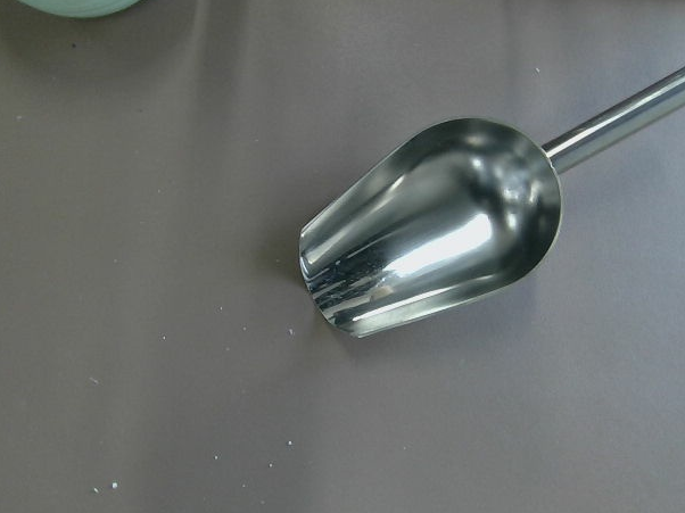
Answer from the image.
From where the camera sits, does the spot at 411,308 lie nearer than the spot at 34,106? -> Yes.
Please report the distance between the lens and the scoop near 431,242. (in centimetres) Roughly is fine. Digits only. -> 29
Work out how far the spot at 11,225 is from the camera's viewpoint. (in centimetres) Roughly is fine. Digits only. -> 32
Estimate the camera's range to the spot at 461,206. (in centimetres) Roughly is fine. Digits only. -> 29
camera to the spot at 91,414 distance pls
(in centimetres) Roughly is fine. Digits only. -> 30
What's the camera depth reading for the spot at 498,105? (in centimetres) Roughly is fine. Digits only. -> 33
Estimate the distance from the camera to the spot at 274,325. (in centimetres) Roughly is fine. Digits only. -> 31
